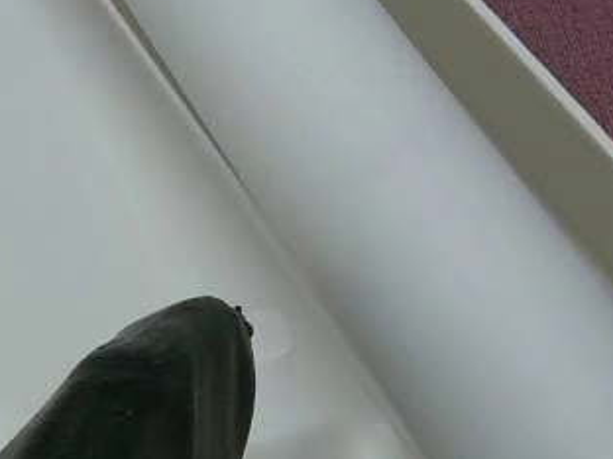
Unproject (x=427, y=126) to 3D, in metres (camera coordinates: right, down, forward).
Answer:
(0.018, -0.015, 0.119)

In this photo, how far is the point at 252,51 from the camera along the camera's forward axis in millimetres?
133

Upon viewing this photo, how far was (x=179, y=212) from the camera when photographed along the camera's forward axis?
0.587ft

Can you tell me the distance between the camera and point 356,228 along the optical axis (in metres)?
0.12

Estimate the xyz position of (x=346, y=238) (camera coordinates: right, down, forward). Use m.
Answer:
(0.006, 0.001, 0.118)

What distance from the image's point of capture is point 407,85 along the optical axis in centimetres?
12.4

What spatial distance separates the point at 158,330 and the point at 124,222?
99 millimetres

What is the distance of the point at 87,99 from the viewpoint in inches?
8.18

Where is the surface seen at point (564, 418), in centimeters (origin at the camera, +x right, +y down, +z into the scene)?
(3.1, 2.3, 9.3)

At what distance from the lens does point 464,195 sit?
11.3 cm

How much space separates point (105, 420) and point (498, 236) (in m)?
0.06

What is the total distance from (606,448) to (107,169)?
0.14 metres

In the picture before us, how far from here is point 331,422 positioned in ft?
0.51

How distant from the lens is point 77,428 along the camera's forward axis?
70mm

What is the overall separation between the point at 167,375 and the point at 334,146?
0.05 metres

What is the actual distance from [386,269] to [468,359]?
18mm

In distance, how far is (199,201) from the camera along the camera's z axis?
0.18 m
